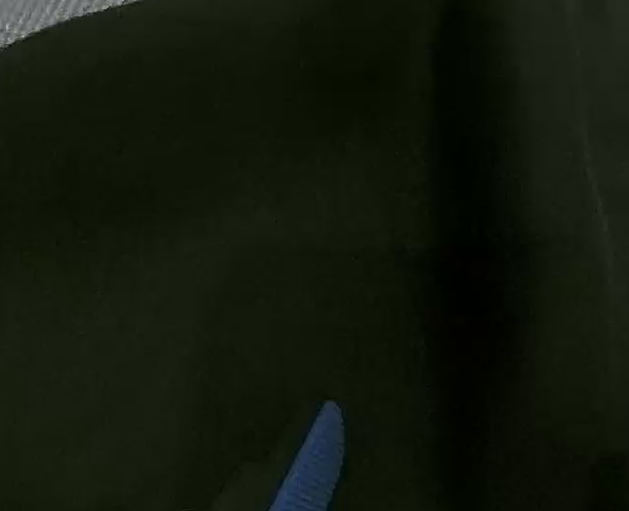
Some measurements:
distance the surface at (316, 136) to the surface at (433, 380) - 7.6cm.
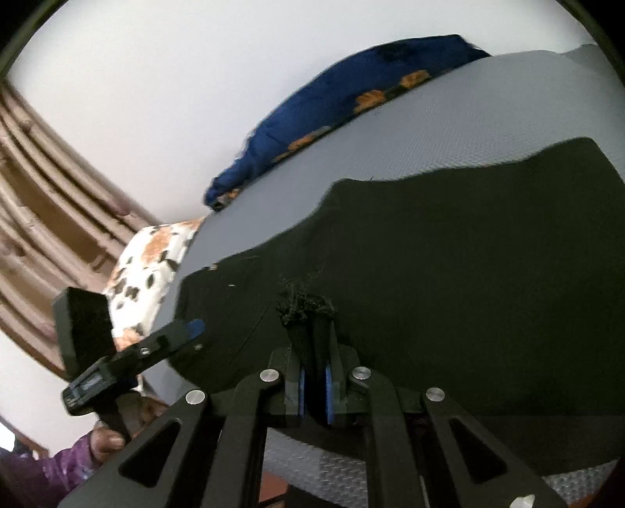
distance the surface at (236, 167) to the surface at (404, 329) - 59.7cm.
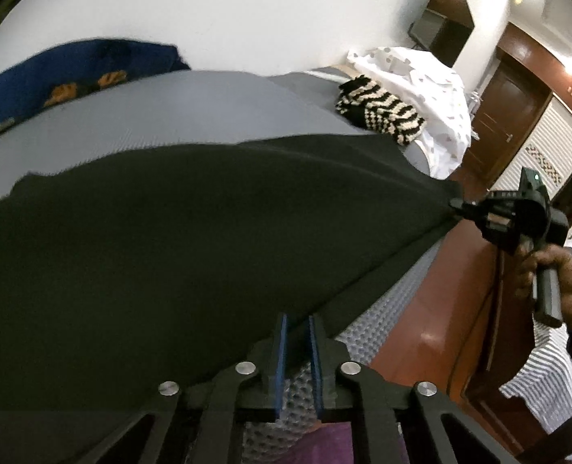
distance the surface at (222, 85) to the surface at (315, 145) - 28.5cm.
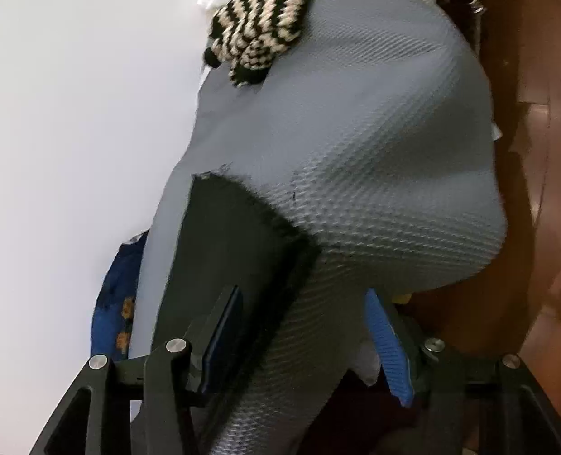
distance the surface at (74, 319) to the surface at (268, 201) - 80.8cm.
